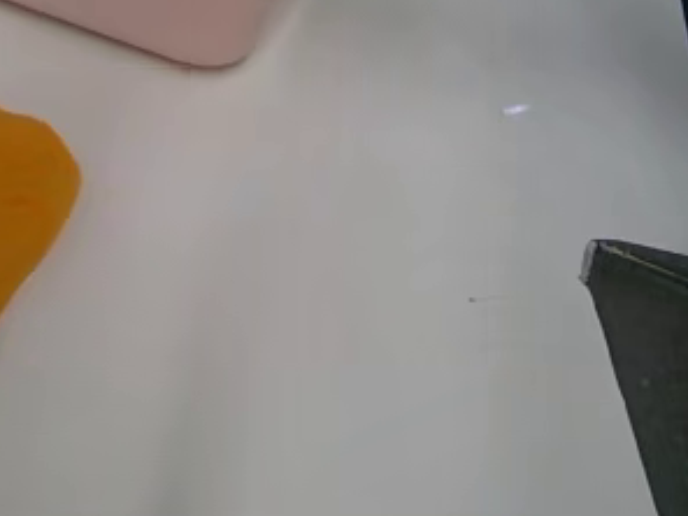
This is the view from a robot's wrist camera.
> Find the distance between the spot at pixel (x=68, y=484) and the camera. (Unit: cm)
about 24.0 cm
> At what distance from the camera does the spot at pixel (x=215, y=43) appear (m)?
about 0.354 m
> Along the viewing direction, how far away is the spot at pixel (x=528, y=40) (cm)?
about 44.9 cm
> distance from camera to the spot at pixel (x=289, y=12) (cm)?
about 41.4 cm
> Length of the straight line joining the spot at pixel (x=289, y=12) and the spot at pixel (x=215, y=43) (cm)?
about 7.0 cm
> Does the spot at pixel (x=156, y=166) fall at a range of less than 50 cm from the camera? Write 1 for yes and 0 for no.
1
